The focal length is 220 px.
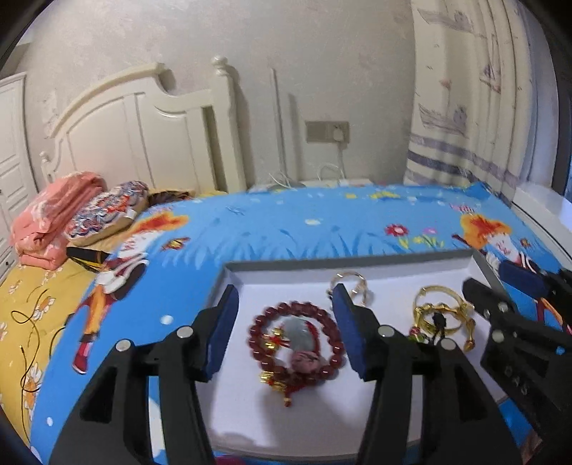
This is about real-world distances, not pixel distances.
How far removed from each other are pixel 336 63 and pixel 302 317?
0.877 metres

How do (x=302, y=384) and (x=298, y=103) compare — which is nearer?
(x=302, y=384)

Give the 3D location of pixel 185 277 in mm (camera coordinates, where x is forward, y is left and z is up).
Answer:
(249, 124, -52)

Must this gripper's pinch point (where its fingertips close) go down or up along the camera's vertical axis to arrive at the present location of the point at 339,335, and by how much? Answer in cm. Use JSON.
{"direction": "down", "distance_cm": 4.6}

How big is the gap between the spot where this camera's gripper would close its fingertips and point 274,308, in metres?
0.067

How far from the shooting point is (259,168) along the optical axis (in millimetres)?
891

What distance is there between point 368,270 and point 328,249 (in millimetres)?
72

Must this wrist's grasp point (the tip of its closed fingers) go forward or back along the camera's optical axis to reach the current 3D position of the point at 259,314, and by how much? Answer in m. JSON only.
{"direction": "forward", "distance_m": 0.066}

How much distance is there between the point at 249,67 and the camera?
66.0 centimetres

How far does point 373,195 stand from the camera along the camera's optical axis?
389mm

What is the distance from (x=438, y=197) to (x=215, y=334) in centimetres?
47.3

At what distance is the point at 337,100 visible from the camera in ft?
2.378

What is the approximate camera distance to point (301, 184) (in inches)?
33.61

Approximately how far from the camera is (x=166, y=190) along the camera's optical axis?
2.879ft

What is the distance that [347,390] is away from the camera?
0.423 feet

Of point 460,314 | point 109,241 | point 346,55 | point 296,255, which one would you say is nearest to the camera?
point 460,314

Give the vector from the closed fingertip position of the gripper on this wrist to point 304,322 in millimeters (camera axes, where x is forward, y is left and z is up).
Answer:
(40, -16, -37)

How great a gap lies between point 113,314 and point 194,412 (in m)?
0.248

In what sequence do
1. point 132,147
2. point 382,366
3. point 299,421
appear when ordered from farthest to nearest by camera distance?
point 132,147
point 299,421
point 382,366

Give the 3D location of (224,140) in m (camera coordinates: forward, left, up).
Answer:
(0.770, 0.234, 0.366)

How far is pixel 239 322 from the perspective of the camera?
190mm

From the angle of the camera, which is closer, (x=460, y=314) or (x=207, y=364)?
(x=207, y=364)

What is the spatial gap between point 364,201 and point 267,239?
189 millimetres

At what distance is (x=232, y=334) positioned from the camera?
0.180m

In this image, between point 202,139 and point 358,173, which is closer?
point 202,139

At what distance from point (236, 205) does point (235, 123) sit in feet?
1.782

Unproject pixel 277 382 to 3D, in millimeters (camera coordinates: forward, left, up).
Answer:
(134, 5, -106)
